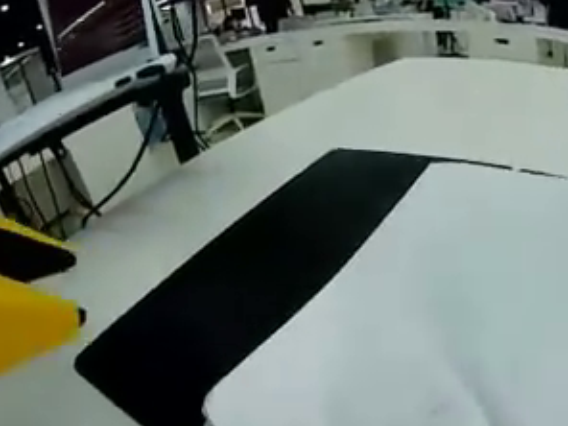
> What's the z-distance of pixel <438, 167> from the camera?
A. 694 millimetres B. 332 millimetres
B
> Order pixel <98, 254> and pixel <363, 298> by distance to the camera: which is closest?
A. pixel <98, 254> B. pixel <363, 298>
B
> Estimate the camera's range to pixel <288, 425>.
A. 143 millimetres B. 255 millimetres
A
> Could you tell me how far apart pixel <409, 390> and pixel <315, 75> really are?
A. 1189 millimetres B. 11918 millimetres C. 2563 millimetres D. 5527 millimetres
C
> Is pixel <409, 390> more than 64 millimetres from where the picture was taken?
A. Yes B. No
A
